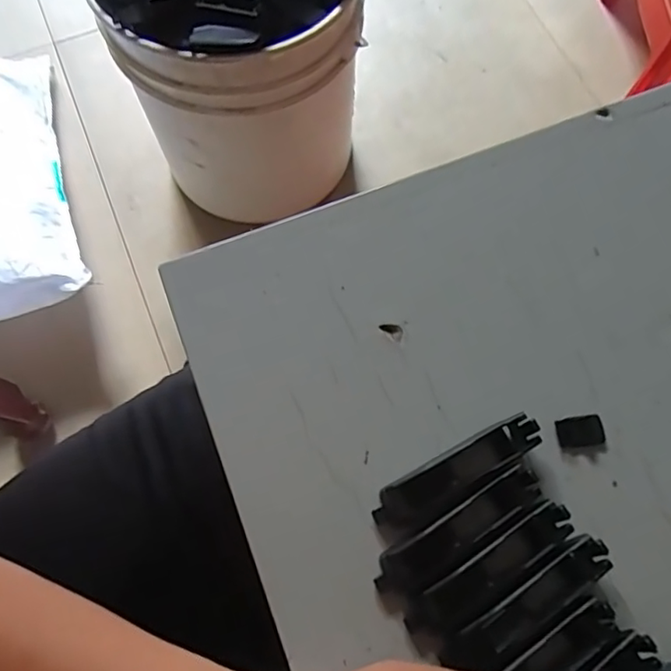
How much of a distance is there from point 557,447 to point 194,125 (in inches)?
23.54

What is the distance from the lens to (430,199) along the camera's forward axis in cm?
29.0

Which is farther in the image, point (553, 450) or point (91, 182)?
point (91, 182)

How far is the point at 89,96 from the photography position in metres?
1.046

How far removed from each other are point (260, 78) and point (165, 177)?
439 mm

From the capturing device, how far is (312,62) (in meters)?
0.633

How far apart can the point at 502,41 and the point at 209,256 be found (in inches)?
36.44

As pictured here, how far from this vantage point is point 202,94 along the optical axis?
633 millimetres

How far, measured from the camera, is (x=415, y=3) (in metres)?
1.062

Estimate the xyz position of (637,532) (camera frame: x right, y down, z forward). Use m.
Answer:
(0.125, 0.082, 0.246)

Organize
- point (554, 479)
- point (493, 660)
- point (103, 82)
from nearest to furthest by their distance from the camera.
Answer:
point (493, 660) < point (554, 479) < point (103, 82)

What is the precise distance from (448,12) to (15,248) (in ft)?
2.708

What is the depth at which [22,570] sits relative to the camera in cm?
26.6

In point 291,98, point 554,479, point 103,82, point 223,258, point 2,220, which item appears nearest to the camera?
point 554,479

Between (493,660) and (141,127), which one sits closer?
(493,660)

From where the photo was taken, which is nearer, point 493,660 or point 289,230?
point 493,660

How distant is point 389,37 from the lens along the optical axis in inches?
40.57

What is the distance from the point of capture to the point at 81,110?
3.406 ft

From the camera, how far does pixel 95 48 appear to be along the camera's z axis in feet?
3.282

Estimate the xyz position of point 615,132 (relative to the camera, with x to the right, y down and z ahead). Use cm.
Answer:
(14.5, -10.5, 30.7)

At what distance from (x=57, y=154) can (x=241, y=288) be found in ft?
2.666

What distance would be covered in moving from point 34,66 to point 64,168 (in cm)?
16.9

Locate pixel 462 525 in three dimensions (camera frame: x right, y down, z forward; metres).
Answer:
(0.052, 0.078, 0.242)
